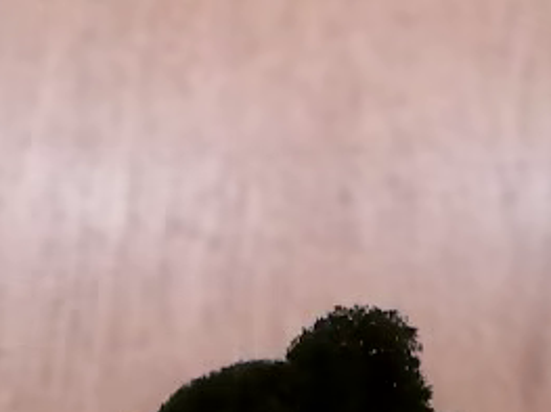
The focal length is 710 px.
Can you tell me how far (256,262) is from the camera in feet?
0.560

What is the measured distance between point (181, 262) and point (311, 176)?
0.038 meters

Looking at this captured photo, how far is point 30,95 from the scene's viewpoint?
0.598ft

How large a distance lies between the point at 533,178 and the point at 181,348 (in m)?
0.092

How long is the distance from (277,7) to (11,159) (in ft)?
0.263

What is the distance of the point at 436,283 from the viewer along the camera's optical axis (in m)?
0.169

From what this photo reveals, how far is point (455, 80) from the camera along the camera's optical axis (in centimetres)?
18.1

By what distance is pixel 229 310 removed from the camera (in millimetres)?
168

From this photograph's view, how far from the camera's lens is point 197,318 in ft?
0.551

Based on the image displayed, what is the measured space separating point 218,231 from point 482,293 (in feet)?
0.204

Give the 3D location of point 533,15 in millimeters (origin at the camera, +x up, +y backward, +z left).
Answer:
(50, -185, -67)

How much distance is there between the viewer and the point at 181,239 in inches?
6.79

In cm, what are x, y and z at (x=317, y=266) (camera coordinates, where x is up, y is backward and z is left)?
(-1.4, -17.0, -1.0)

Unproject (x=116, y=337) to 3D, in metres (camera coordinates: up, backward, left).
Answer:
(-0.030, -0.168, 0.037)

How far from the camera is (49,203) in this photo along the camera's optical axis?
176mm

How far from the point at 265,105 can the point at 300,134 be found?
0.039 ft

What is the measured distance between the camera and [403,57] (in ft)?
0.598
